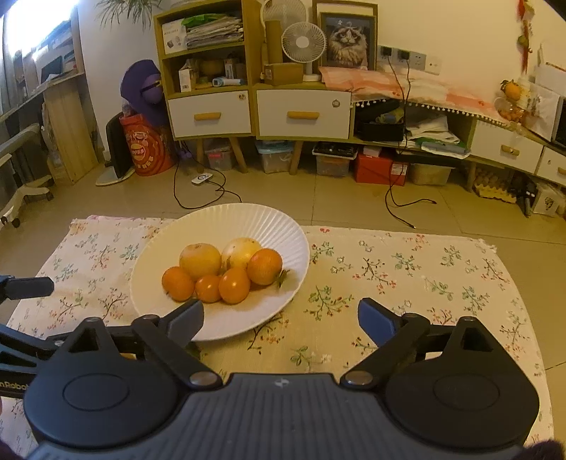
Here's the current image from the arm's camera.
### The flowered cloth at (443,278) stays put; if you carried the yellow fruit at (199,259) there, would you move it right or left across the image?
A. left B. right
B

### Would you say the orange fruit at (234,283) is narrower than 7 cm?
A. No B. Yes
B

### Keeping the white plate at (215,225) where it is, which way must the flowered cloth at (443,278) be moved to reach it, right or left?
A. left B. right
A

